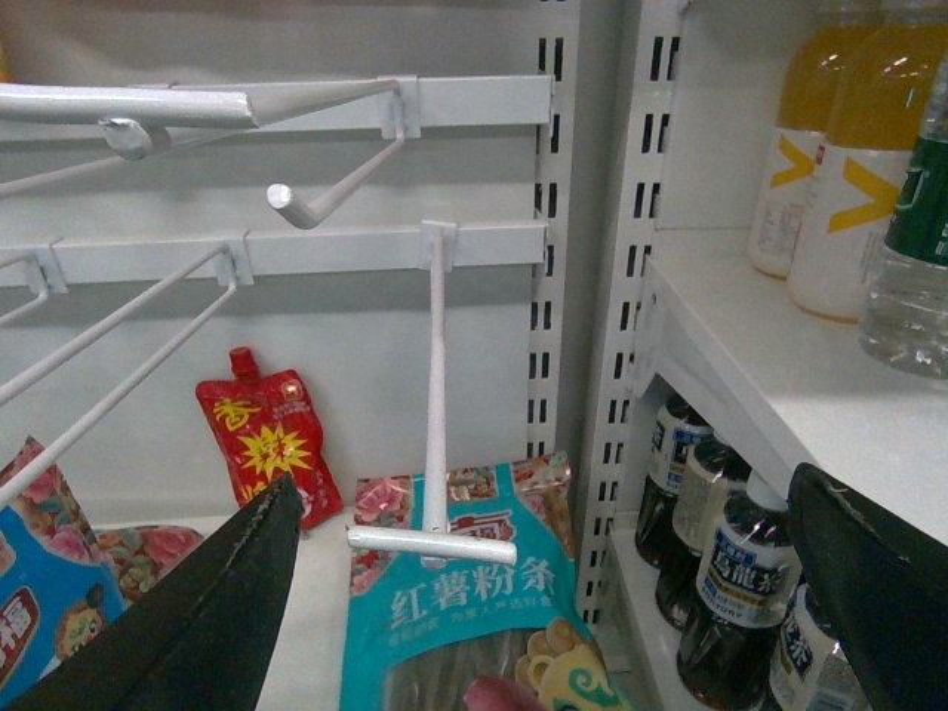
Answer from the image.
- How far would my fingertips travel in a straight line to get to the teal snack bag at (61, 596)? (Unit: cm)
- about 34.0cm
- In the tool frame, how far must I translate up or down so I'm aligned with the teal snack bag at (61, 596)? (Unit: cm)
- down 19.7cm
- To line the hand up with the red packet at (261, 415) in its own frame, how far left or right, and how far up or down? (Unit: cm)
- left 19.6cm, then down 21.6cm
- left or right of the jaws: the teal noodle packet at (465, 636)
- left
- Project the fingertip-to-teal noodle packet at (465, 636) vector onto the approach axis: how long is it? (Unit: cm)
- about 18.1cm
